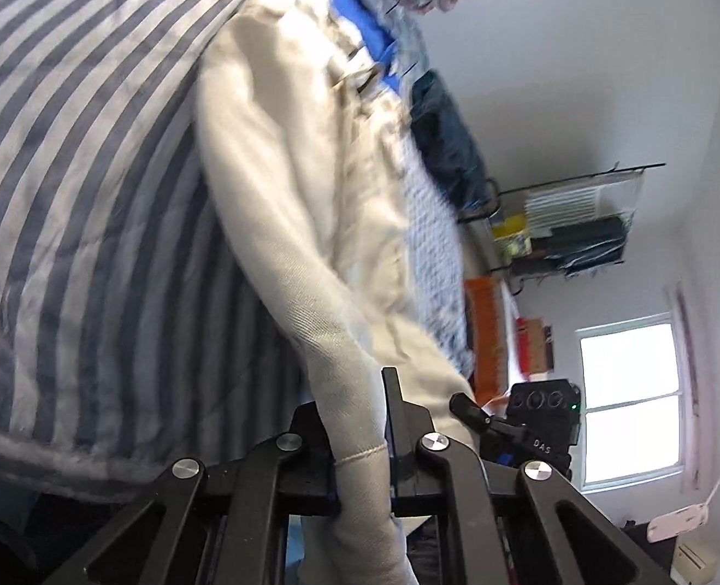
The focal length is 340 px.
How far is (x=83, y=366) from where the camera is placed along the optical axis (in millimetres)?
116

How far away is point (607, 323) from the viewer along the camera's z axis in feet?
9.461

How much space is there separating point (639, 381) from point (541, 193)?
2.428 m

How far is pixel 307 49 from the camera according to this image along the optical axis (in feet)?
0.779

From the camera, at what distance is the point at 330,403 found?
0.270 feet

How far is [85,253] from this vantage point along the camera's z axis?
124 millimetres

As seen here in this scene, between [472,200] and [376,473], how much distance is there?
793mm

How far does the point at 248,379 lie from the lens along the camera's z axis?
0.669 feet

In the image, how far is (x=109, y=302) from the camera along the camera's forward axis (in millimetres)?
135

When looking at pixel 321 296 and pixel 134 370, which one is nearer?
pixel 321 296

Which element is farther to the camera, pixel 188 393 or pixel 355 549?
pixel 188 393

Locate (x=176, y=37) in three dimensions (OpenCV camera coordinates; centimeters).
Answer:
(-13.4, -18.6, 16.6)

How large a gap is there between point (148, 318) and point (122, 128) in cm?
11.1

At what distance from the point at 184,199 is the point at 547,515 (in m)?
0.223

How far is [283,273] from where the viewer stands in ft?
0.309

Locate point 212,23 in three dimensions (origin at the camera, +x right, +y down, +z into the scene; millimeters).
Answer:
(-125, -226, 196)

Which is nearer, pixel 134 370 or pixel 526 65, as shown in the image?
pixel 134 370
